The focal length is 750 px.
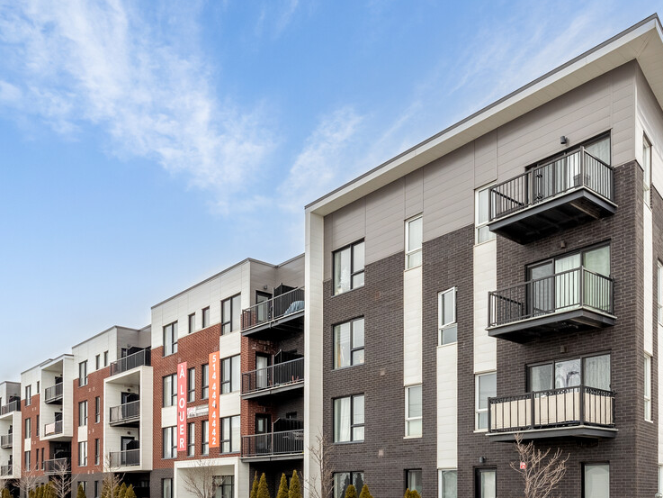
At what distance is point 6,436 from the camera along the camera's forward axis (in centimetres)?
7422

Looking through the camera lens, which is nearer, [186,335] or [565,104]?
[565,104]

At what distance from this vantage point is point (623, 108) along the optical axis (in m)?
20.4

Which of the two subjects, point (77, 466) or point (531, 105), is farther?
point (77, 466)

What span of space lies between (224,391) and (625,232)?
22339 millimetres

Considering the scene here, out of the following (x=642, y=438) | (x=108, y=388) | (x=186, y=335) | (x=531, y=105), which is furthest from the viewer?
(x=108, y=388)

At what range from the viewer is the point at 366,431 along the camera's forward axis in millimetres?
27352

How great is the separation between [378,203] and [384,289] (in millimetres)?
3431

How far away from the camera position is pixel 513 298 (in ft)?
72.8

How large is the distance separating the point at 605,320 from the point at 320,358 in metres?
13.6

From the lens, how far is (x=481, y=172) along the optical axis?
965 inches

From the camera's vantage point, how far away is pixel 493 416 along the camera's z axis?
20714 mm

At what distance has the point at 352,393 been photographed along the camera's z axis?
28433mm

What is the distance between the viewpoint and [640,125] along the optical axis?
2060 centimetres

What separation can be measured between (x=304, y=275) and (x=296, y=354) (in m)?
4.06

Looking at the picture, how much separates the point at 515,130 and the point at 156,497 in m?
29.9

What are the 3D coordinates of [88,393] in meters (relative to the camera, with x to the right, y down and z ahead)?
(-17.16, 10.28, 54.20)

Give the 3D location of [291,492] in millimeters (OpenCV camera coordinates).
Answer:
(-1503, 9240, 28487)

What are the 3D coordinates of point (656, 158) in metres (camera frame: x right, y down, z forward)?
(9.72, -2.70, 22.15)

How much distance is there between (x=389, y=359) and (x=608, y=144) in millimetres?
10768

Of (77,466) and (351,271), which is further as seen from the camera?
(77,466)

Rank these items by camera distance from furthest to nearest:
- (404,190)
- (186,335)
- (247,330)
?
(186,335)
(247,330)
(404,190)

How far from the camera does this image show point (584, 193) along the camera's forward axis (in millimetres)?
19222
